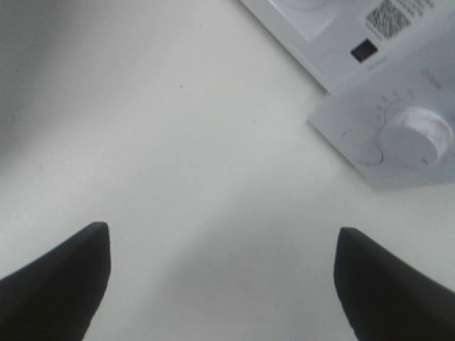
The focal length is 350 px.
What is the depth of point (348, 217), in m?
0.315
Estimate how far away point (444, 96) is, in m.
0.192
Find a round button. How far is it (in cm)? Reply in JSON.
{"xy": [416, 136], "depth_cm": 20.7}
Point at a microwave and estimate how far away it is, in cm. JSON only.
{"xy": [379, 55], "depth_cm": 21.0}
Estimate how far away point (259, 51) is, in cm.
32.4
